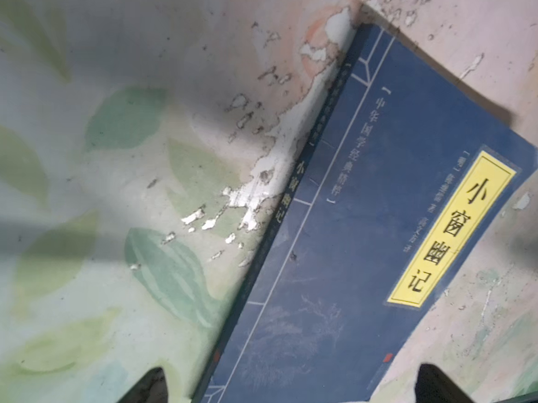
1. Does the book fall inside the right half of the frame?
yes
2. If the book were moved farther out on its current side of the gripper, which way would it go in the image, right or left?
right
